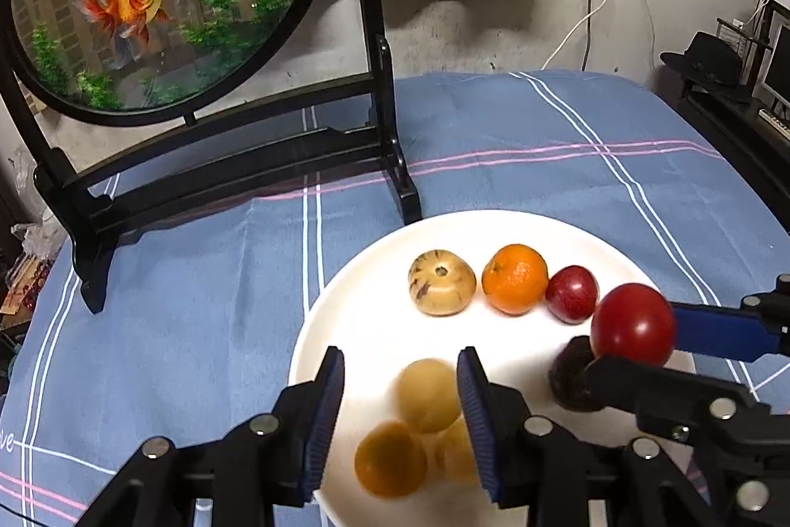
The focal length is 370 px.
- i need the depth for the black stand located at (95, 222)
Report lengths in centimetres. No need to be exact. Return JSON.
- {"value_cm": 30}
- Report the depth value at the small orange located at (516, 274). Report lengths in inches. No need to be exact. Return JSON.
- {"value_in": 9}
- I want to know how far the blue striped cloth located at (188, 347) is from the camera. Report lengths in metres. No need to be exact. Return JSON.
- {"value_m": 0.25}
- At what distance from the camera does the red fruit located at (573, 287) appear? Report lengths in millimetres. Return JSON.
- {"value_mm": 218}
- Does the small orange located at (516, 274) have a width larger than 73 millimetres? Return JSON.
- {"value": false}
